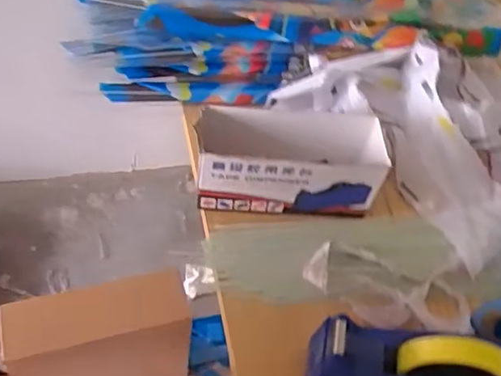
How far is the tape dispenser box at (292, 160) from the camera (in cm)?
68.8
